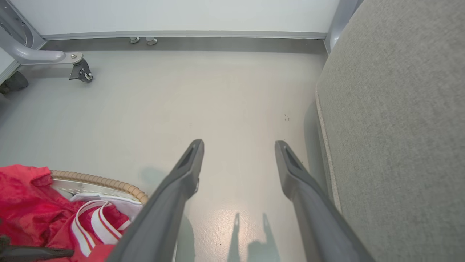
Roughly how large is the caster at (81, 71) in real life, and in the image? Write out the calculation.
True span ≈ 6.4 cm
Opposite edges: (80, 80), (84, 59)
Span in pixels = sqrt((84 - 80)^2 + (80 - 59)^2) = 21 px
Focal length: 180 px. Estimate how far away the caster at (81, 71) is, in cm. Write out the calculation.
Distance = focal length * true span / span in pixels = 180 * 6.4 / 21 = 54.9 cm
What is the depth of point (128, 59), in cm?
59.1
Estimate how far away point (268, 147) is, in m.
0.403
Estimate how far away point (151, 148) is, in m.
0.420
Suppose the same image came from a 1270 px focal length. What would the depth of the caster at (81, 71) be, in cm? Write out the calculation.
Distance = focal length * true span / span in pixels = 1270 * 6.4 / 21 = 387.0 cm
